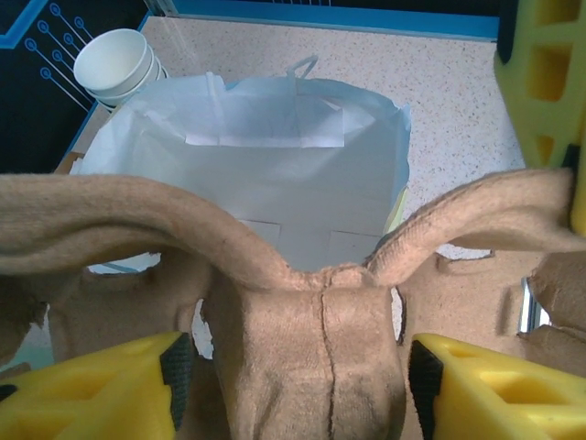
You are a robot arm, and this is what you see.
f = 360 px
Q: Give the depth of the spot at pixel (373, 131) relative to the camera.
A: roughly 9.8 inches
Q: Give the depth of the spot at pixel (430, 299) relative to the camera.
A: roughly 4.4 inches
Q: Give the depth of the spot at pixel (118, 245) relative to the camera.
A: roughly 2.6 inches
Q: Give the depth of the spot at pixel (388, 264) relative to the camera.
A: roughly 2.5 inches
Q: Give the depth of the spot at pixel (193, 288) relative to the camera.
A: roughly 4.0 inches
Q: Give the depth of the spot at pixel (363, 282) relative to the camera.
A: roughly 2.6 inches
